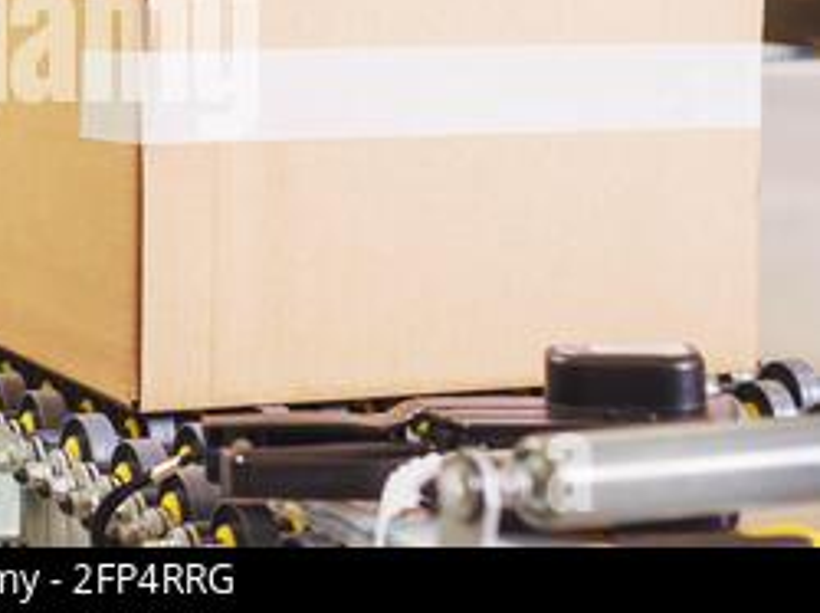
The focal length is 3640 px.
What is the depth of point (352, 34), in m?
2.821
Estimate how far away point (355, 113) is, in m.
2.828
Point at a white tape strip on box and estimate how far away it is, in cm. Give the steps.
Position in the image: (418, 93)
Edge pixels: (83, 99), (759, 86)
Size in the image = sqrt((759 - 83)^2 + (99 - 86)^2) = 676 px
Physical size: about 52.8 cm
Depth = focal length * physical size / size in the image = 3640 * 52.8 / 676 = 284.3 cm
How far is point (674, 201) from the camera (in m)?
2.909
